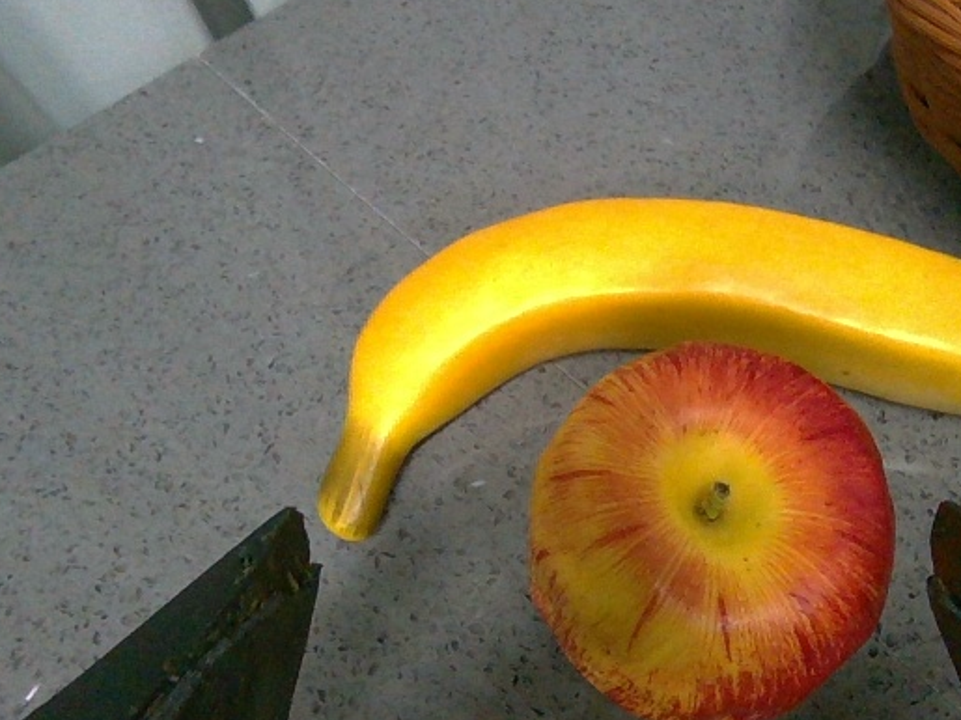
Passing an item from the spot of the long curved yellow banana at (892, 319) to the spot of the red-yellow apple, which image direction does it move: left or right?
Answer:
left
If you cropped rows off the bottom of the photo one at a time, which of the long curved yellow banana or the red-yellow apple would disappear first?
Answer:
the red-yellow apple
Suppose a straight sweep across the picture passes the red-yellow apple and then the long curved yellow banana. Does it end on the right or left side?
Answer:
right
